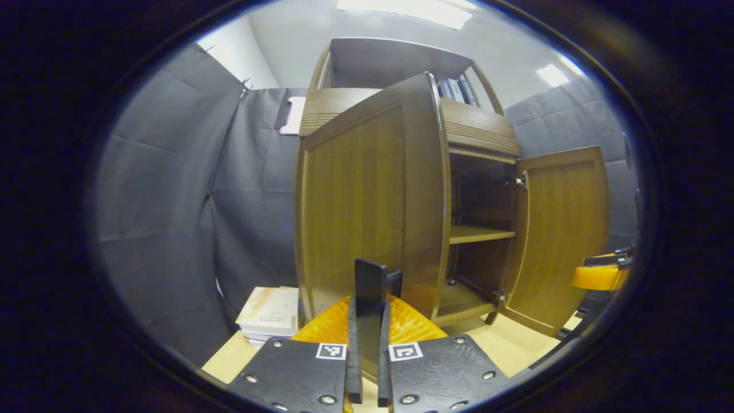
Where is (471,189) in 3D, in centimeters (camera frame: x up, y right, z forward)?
(9.4, 42.9, 65.6)

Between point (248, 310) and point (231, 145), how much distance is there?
0.920m

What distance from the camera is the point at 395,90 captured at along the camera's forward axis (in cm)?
15.1

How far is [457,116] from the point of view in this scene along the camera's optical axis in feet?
1.199

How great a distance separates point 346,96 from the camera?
34.7 centimetres

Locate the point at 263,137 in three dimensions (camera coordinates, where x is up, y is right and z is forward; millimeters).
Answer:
(453, -574, 837)

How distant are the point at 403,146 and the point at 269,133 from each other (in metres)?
1.002

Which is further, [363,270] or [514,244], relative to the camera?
[514,244]

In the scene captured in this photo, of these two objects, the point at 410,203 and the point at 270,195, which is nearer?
the point at 410,203

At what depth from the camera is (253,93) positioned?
820 millimetres

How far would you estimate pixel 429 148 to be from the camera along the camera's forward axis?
13.1 cm

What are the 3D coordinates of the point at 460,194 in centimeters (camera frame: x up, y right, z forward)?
(7.8, 42.5, 74.7)

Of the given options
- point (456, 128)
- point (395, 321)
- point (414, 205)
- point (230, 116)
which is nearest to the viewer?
point (395, 321)

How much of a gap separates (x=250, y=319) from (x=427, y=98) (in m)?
0.626

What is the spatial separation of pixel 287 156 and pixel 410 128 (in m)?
0.901

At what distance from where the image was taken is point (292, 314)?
41.6cm

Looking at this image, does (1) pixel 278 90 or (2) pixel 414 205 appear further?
(1) pixel 278 90

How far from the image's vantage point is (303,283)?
1.141ft

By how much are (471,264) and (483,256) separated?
0.327 feet

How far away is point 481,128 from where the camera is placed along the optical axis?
1.214 ft

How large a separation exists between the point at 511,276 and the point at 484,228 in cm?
21.5

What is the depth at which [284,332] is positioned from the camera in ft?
1.116

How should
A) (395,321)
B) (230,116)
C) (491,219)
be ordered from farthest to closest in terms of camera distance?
(230,116), (491,219), (395,321)
